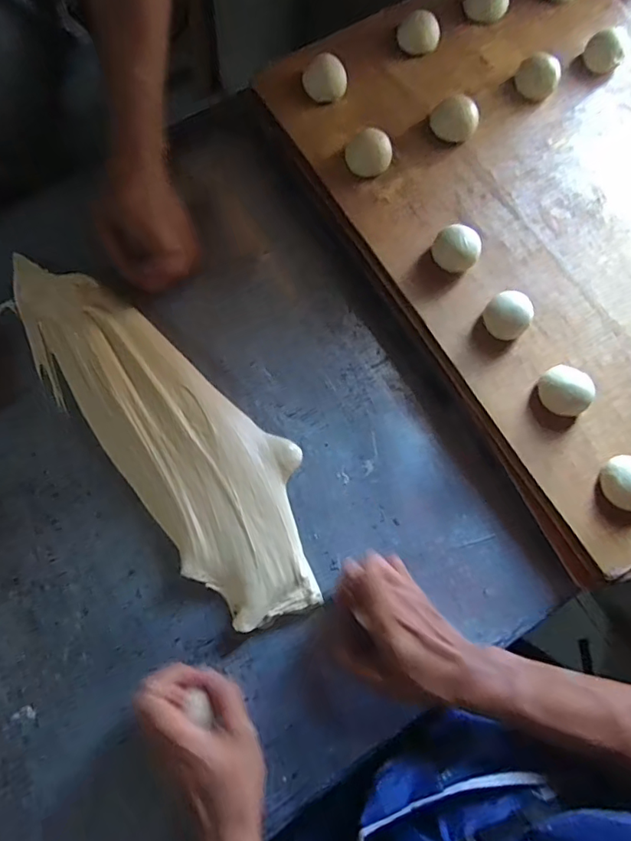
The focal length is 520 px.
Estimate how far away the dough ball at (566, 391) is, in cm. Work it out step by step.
Endpoints: (535, 391), (596, 391)
True span ≈ 5.4 cm
Apparent span = 596 - 535 = 61 px
Distance from the camera = focal length × true span / apparent span = 520 × 5.4 / 61 = 46.0 cm
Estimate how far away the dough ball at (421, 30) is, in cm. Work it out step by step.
Endpoints: (418, 9), (418, 57)
True span ≈ 5.1 cm
Apparent span = 57 - 9 = 48 px
Distance from the camera = focal length × true span / apparent span = 520 × 5.1 / 48 = 55.2 cm
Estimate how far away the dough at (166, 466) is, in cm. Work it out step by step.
Endpoints: (15, 253), (279, 617)
True span ≈ 41.6 cm
Apparent span = √((279 - 15)² + (617 - 253)²) = 450 px
Distance from the camera = focal length × true span / apparent span = 520 × 41.6 / 450 = 48.1 cm
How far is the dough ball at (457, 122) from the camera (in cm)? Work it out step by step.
Endpoints: (454, 94), (454, 145)
True span ≈ 5.1 cm
Apparent span = 145 - 94 = 51 px
Distance from the camera = focal length × true span / apparent span = 520 × 5.1 / 51 = 52.0 cm
